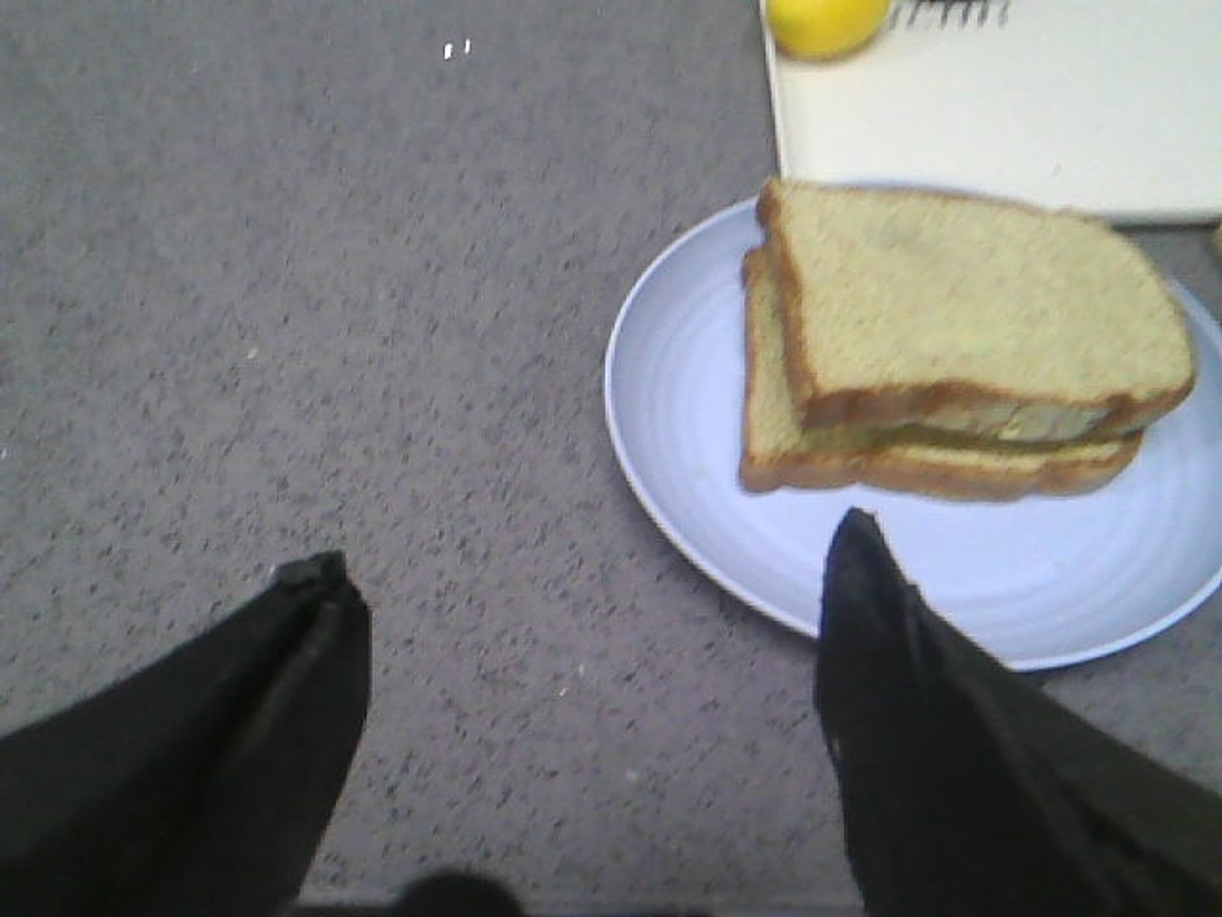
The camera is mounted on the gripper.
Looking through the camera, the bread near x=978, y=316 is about 12.6 in away.
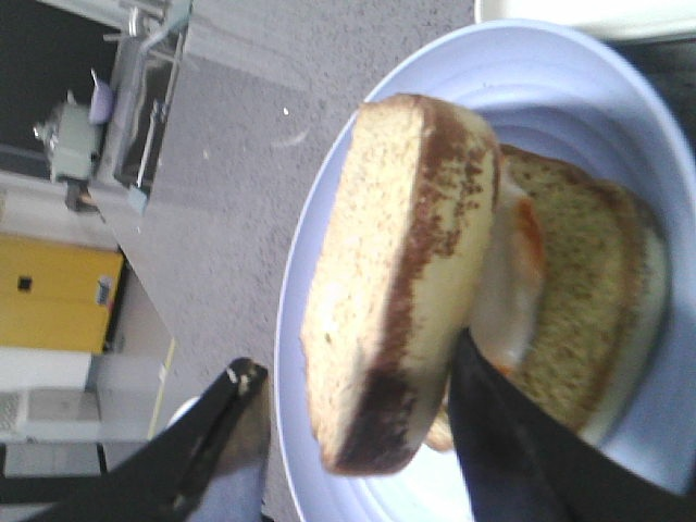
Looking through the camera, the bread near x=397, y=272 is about 4.3 in away.
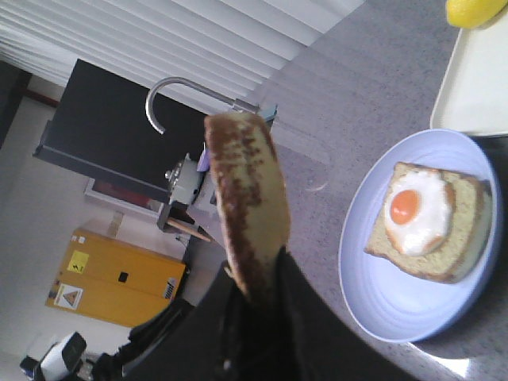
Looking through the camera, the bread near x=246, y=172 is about 4.1 in away.
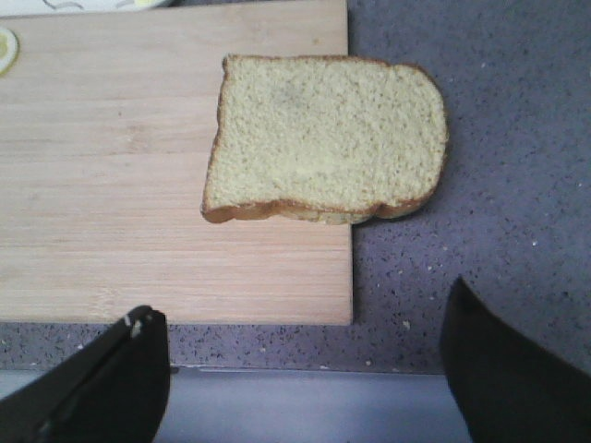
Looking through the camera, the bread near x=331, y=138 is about 10.7 in away.
